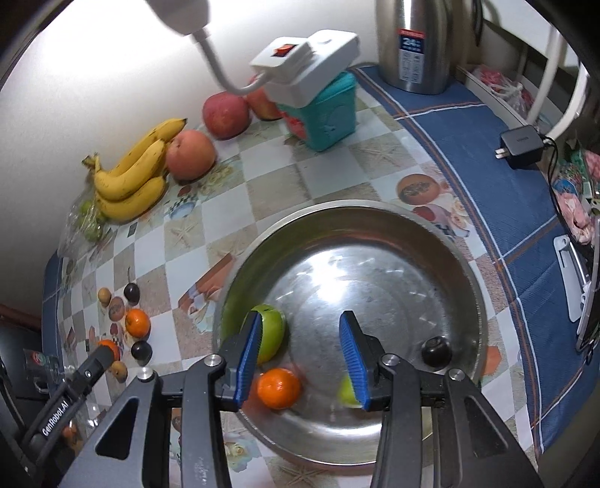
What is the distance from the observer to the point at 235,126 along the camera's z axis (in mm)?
290

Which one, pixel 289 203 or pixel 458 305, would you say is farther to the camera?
pixel 289 203

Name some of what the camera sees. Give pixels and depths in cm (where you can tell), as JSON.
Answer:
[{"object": "orange", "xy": [279, 387], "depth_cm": 16.4}, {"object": "blurred small green fruit", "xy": [347, 392]}, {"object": "dark plum", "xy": [436, 349], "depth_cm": 15.3}, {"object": "steel bowl", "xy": [469, 270], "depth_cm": 15.3}, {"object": "large green fruit", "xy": [272, 330], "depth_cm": 18.1}]

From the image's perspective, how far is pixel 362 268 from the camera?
0.683ft

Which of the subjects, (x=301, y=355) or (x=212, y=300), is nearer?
(x=301, y=355)

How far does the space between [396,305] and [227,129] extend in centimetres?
31.5

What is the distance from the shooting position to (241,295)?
0.205 metres

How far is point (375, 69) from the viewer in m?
0.308

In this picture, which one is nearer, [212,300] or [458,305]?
[458,305]

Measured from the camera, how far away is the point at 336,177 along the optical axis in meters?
0.245

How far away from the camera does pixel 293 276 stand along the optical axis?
0.220 m

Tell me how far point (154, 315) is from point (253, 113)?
34.2 centimetres

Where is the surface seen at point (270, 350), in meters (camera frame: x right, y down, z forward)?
(-0.024, 0.078, 0.181)

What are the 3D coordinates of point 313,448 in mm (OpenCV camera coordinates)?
(12, 164, 148)

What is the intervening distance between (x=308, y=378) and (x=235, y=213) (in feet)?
0.637

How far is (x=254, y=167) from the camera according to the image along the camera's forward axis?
0.907 ft

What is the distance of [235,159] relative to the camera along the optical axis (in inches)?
11.46

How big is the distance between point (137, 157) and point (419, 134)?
1.376 feet
